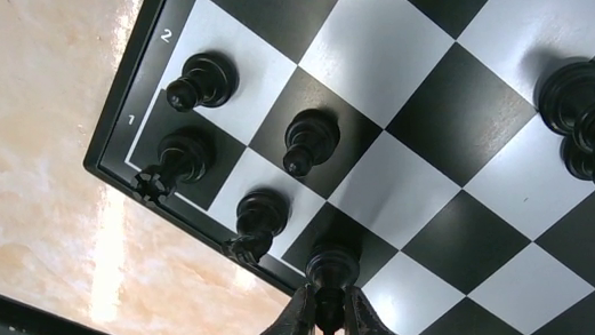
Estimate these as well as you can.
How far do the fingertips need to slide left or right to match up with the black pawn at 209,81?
34 mm to the left.
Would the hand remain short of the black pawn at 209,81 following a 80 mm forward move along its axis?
No.
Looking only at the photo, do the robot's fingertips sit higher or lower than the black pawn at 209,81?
Lower.
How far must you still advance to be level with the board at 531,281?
9 mm.
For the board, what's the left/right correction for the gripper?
71 mm to the right.
